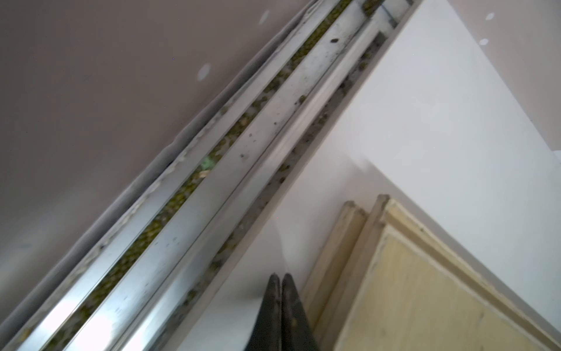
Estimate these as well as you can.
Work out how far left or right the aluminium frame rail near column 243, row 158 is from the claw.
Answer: 26 millimeters left
